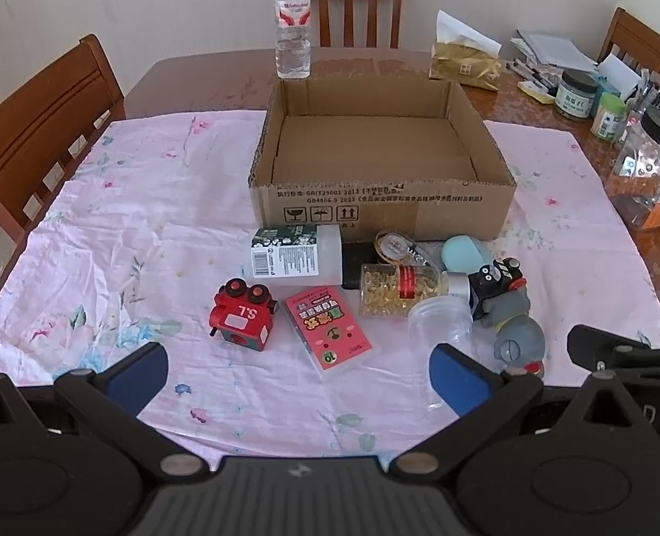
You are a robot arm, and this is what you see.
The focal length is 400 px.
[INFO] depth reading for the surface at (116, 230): 40.6 cm.
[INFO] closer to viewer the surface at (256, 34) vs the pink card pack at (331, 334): The pink card pack at (331, 334).
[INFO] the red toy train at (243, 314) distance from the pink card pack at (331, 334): 7.3 cm.
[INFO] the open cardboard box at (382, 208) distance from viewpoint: 36.0 cm.
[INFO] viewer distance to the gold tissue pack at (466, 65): 61.4 cm.
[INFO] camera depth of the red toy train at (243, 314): 31.6 cm.
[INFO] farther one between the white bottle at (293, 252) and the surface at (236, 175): The surface at (236, 175).
